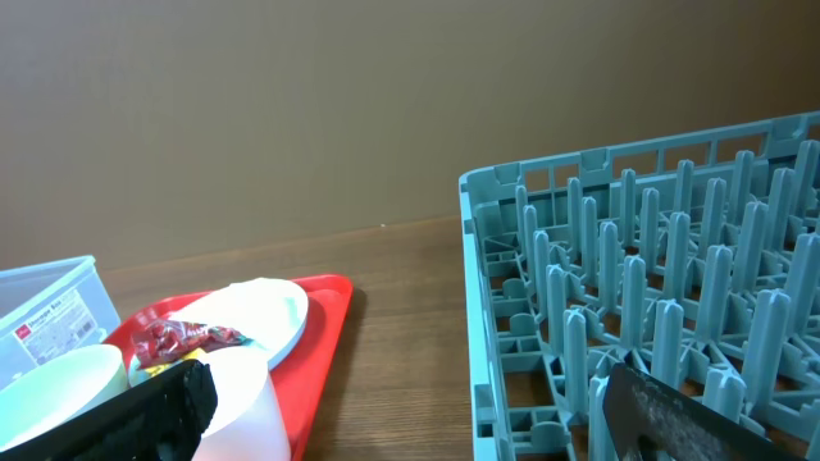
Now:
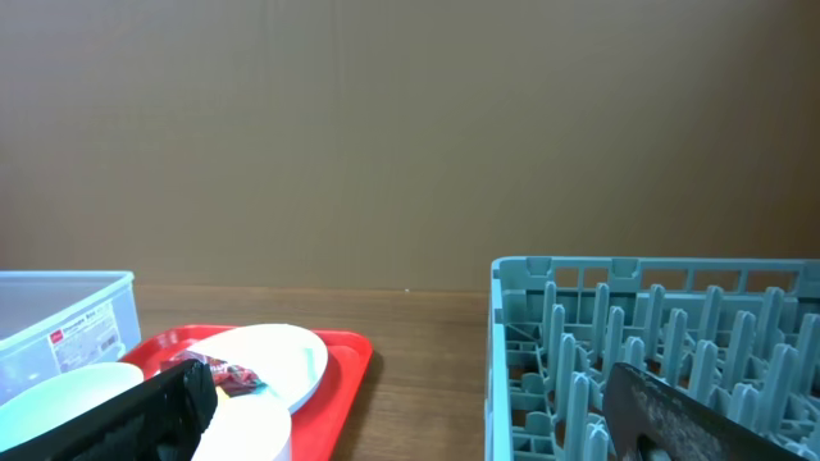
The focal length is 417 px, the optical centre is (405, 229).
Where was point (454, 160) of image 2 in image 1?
[406, 80]
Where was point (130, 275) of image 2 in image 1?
[90, 259]
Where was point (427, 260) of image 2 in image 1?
[398, 191]
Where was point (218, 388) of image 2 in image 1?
[199, 350]
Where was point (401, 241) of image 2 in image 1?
[368, 176]
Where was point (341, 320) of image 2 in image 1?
[320, 266]
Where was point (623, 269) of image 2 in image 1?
[593, 161]
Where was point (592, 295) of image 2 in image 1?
[565, 193]
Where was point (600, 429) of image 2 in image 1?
[576, 313]
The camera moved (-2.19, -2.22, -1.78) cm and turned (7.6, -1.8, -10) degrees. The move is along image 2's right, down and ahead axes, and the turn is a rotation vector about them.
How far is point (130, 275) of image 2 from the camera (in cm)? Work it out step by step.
In image 1: (90, 259)
Lens distortion: small
Corrected for the turn = (90, 259) rotated by (-7.6, 1.8, 10) degrees = (102, 260)
Parallax in x = 102 - 130 = -28 px
Pixels from centre = 102 - 405 = -303 px
Depth = (focal length * move right - pixels from centre * move ahead) / parallax = (417 * (-2.19) - (-303) * (-1.78)) / (-28) = (-913.23 - 539.34) / (-28) = -1452.57 / (-28) = 51.9 cm
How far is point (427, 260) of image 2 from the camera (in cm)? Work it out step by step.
In image 1: (398, 191)
Lens distortion: small
Corrected for the turn = (398, 191) rotated by (-7.6, 1.8, 10) degrees = (413, 247)
Parallax in x = 413 - 427 = -14 px
Pixels from centre = 413 - 405 = 8 px
Depth = (focal length * move right - pixels from centre * move ahead) / parallax = (417 * (-2.19) - 8 * (-1.78)) / (-14) = (-913.23 - (-14.24)) / (-14) = -898.99 / (-14) = 64.2 cm
